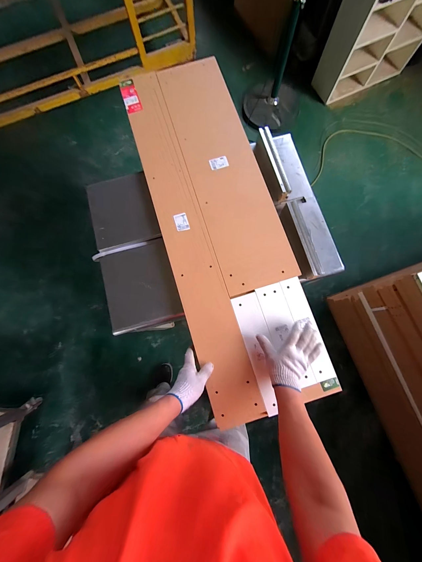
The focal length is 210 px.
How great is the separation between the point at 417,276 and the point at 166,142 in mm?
929

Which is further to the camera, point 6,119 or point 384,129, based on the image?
point 384,129

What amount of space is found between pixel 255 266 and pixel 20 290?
5.413 feet

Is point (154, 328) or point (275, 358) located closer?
point (275, 358)

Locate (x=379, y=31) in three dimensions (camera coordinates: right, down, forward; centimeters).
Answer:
(101.7, -150.1, 131.7)

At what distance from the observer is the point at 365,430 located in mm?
1313

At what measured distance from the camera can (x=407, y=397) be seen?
35.48 inches

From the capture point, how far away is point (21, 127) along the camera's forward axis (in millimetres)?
1400

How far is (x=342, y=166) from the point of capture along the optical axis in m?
1.528

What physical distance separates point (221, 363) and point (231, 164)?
2.088 ft

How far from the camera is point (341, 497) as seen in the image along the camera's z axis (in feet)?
1.089

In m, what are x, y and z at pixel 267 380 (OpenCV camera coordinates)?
(0.160, 0.281, 0.587)

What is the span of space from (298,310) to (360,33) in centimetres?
177.8

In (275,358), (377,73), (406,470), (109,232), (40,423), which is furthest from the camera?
(377,73)

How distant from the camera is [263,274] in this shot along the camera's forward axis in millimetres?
640

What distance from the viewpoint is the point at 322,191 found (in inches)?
59.75

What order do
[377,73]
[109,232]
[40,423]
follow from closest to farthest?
[109,232]
[40,423]
[377,73]

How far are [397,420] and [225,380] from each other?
1.093 metres

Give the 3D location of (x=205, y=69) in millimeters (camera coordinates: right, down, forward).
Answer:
(-18, -771, 803)

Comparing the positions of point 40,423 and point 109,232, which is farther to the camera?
point 40,423

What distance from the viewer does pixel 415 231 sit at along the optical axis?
4.490 feet

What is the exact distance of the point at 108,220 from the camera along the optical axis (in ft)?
2.377

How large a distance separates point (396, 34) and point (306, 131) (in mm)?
703
